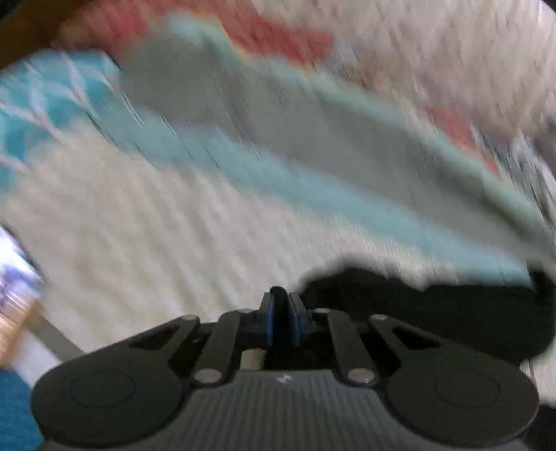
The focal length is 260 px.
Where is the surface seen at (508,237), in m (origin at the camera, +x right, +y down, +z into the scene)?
(0.578, 0.000, 0.487)

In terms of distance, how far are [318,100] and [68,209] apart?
0.470 m

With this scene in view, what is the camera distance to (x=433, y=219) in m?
0.427

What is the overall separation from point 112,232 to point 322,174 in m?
0.309

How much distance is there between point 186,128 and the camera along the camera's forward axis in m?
0.368

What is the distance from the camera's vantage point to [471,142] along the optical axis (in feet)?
2.423

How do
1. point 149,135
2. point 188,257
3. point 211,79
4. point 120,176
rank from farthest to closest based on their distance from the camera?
point 211,79 > point 149,135 > point 120,176 > point 188,257

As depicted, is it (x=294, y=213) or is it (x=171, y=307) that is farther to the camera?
(x=294, y=213)

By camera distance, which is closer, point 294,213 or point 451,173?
point 294,213

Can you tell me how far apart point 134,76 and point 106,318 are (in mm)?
438

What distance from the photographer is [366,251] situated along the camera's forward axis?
309mm

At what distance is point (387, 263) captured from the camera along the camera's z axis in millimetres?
308

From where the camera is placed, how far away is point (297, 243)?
0.283 metres

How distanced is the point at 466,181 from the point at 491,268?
22.3cm

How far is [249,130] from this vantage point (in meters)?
0.404

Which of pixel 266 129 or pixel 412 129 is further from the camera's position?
pixel 412 129

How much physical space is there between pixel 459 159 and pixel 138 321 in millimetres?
672

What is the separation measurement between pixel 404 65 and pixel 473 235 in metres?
0.900

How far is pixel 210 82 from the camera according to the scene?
41.1cm

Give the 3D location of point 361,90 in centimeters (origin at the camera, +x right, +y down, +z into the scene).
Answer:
(21.4, -41.1, 62.1)

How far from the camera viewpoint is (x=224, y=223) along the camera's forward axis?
27.1 cm

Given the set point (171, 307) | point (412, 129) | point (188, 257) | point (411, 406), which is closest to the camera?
point (411, 406)

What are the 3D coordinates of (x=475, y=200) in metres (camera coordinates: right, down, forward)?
(0.462, -0.091, 0.500)
